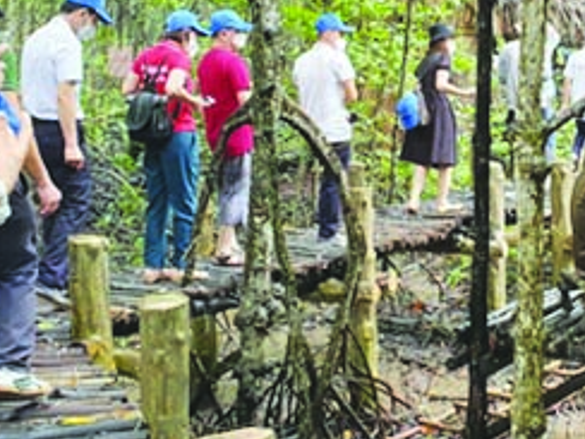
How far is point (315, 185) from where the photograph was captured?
14.1 m

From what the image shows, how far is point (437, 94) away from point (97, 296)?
411 cm

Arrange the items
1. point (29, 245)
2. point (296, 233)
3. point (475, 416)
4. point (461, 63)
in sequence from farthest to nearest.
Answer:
point (461, 63) → point (296, 233) → point (475, 416) → point (29, 245)

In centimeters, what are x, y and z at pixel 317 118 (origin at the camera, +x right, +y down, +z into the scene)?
(20, -79, 825)

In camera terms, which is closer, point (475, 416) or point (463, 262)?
point (475, 416)

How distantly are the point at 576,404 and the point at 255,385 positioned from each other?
11.3 ft

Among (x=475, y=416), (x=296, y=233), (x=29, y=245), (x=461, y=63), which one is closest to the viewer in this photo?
(x=29, y=245)

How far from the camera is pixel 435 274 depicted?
1310 cm

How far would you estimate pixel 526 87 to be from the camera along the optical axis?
4236mm

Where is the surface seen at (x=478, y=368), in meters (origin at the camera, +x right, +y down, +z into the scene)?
(1.07, 0.86, 5.97)

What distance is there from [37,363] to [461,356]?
2471 millimetres

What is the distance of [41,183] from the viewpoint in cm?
495

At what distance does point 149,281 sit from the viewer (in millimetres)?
7552

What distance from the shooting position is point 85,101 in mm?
15129

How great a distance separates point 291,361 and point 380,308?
5.55 meters

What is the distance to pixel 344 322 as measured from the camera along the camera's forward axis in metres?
6.39

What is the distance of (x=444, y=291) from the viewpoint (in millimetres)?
12381

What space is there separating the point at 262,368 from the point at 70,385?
162 cm

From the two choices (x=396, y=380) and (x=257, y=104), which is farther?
(x=396, y=380)

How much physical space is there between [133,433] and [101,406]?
36 centimetres

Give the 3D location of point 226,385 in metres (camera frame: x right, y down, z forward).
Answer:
(-0.56, 1.47, 9.62)

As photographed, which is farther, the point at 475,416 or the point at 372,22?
the point at 372,22

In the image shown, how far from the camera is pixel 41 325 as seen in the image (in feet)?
21.0
